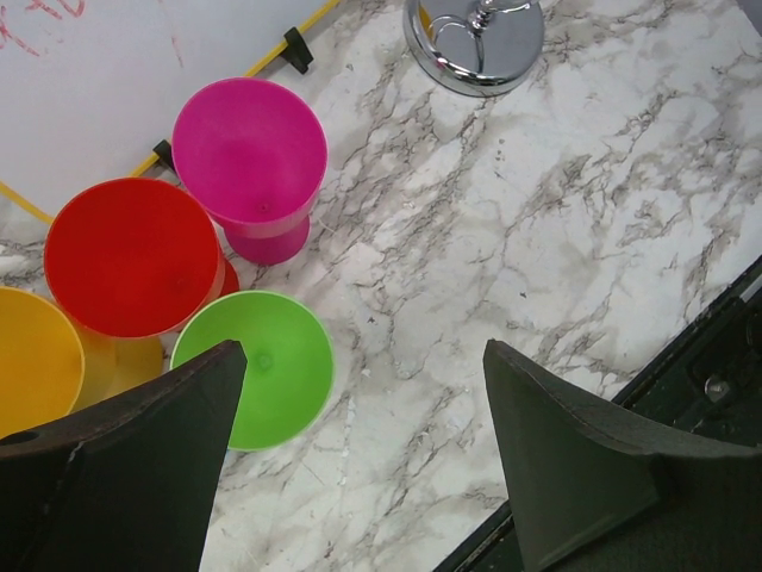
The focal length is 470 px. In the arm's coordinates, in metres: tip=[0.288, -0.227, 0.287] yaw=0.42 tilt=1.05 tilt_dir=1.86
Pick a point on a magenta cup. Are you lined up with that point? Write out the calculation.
Magenta cup: at (250, 148)
Going straight down, the gripper lands at: (331, 357)
Gap right in the picture ≈ -0.052 m
Gap up in the picture ≈ 0.144 m
Picture right, in the arm's axes = (cos(yaw), sin(yaw)) = (cos(0.42), sin(0.42)) = (0.913, 0.408)
Picture up, in the arm's axes = (-sin(yaw), cos(yaw)) = (-0.408, 0.913)
Move = gap right × picture right + gap up × picture up = -0.052 × (0.913, 0.408) + 0.144 × (-0.408, 0.913) = (-0.106, 0.110) m
Target = tip + move = (0.288, -0.227) + (-0.106, 0.110) = (0.182, -0.117) m
Distance to move = √((-0.106)² + 0.110²) = 0.153 m
Lined up (within 0.02 m)? 0.153 ≥ 0.02, so no
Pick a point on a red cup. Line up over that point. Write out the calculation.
Red cup: at (136, 261)
Going straight down, the gripper lands at: (331, 357)
Gap right in the picture ≈ -0.122 m
Gap up in the picture ≈ 0.064 m
Picture right, in the arm's axes = (cos(yaw), sin(yaw)) = (cos(0.42), sin(0.42)) = (0.913, 0.408)
Picture up, in the arm's axes = (-sin(yaw), cos(yaw)) = (-0.408, 0.913)
Move = gap right × picture right + gap up × picture up = -0.122 × (0.913, 0.408) + 0.064 × (-0.408, 0.913) = (-0.137, 0.009) m
Target = tip + move = (0.288, -0.227) + (-0.137, 0.009) = (0.151, -0.218) m
Distance to move = √((-0.137)² + 0.009²) = 0.137 m
Lined up already (within 0.02 m)? 0.137 ≥ 0.02, so no
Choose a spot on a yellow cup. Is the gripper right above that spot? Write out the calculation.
Yellow cup: at (41, 346)
Going straight down, the gripper lands at: (331, 357)
Gap right in the picture ≈ -0.175 m
Gap up in the picture ≈ 0.009 m
Picture right, in the arm's axes = (cos(yaw), sin(yaw)) = (cos(0.42), sin(0.42)) = (0.913, 0.408)
Picture up, in the arm's axes = (-sin(yaw), cos(yaw)) = (-0.408, 0.913)
Move = gap right × picture right + gap up × picture up = -0.175 × (0.913, 0.408) + 0.009 × (-0.408, 0.913) = (-0.163, -0.063) m
Target = tip + move = (0.288, -0.227) + (-0.163, -0.063) = (0.125, -0.290) m
Distance to move = √((-0.163)² + (-0.063)²) = 0.175 m
Lined up (within 0.02 m)? 0.175 ≥ 0.02, so no
